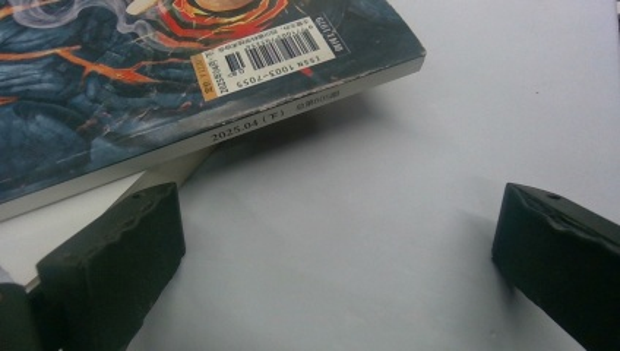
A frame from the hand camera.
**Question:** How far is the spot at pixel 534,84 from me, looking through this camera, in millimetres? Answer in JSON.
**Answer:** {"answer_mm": 127}

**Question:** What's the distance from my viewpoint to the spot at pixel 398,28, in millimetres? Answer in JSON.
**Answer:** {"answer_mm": 99}

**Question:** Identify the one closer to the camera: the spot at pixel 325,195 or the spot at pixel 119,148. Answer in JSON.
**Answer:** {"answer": "spot at pixel 119,148"}

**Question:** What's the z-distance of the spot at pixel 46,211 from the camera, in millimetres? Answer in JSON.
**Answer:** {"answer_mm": 83}

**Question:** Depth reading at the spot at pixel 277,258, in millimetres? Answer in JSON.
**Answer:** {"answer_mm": 95}

